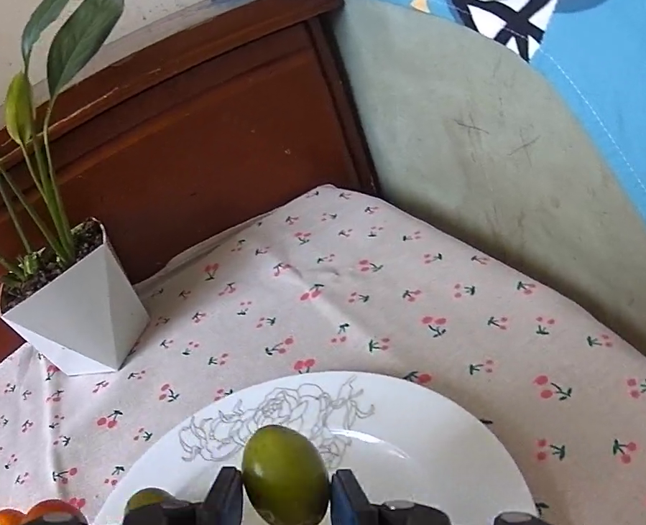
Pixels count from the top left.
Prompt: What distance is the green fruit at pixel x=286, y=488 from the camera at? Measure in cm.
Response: Close to 13.2 cm.

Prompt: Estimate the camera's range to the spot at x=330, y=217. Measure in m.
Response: Its depth is about 0.430 m.

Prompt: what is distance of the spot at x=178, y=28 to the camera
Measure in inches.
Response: Estimated at 15.2 in.

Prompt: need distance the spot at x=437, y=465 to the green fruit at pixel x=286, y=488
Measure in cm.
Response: My estimate is 9.9 cm.

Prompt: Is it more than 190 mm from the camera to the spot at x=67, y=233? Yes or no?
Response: Yes

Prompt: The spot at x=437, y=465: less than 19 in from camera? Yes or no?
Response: Yes

